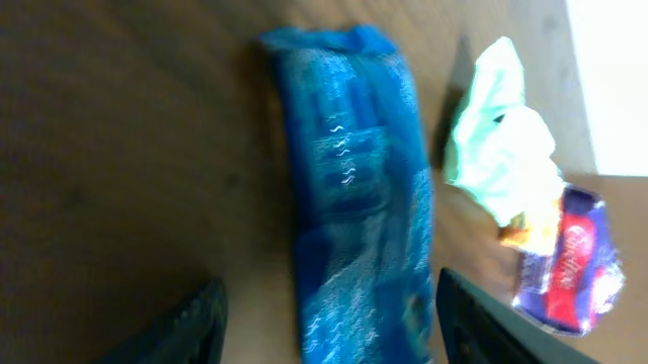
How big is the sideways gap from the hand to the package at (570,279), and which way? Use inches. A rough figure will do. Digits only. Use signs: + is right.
9
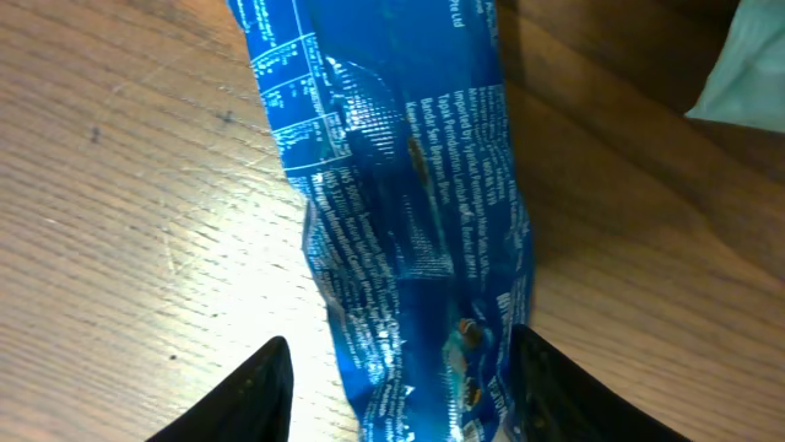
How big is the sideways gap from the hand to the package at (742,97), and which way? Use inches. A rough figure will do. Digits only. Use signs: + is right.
3
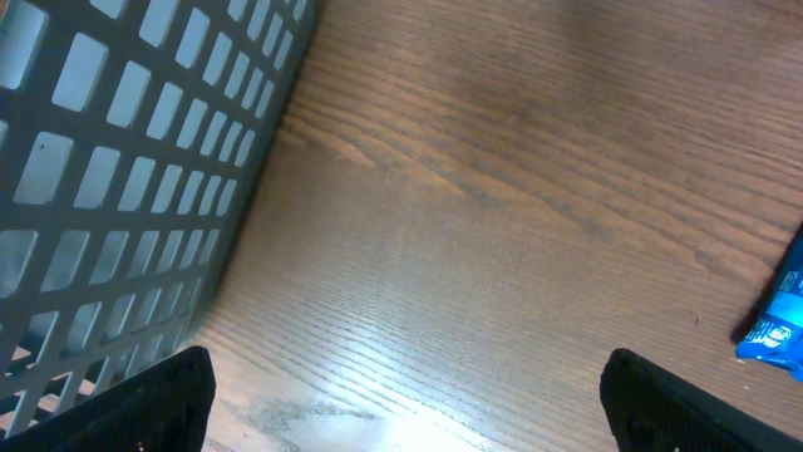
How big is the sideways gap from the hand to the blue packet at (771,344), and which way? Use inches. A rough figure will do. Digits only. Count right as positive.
10
